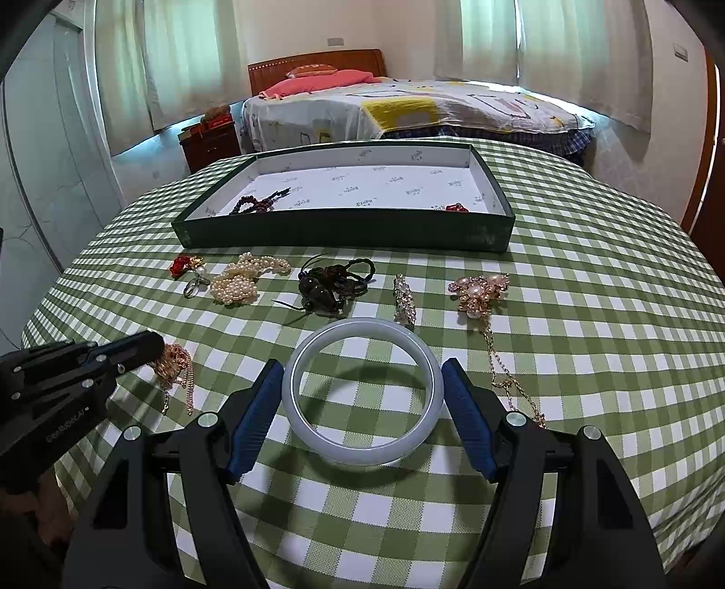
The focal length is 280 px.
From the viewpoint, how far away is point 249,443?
7.3 centimetres

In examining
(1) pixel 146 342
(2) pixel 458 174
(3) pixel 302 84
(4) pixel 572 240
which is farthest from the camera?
(3) pixel 302 84

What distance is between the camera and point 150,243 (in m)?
0.30

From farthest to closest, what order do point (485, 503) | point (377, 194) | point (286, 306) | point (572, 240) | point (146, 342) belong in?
point (377, 194) > point (572, 240) > point (286, 306) > point (146, 342) > point (485, 503)

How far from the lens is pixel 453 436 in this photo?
0.384ft

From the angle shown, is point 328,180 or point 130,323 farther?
point 328,180

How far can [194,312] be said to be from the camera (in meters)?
0.19

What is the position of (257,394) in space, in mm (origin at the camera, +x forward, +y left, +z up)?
(89, 37, -35)

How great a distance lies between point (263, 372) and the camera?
103 millimetres

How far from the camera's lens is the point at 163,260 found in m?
0.26

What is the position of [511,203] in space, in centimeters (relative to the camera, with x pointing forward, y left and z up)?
(27.3, -16.8, 10.3)

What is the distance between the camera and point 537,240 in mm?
221

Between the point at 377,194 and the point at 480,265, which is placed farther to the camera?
the point at 377,194

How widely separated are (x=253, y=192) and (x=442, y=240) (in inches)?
10.89

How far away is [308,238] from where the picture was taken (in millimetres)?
234

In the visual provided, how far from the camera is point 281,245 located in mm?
245

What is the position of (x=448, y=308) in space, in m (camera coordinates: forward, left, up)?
(0.176, -0.055, -0.009)

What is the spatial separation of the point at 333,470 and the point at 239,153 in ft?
7.74

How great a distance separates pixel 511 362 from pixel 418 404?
0.06 metres

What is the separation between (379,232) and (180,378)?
0.18 m

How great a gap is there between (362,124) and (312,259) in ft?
1.66

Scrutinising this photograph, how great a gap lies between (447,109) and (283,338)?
29.93 inches

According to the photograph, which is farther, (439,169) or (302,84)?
(302,84)
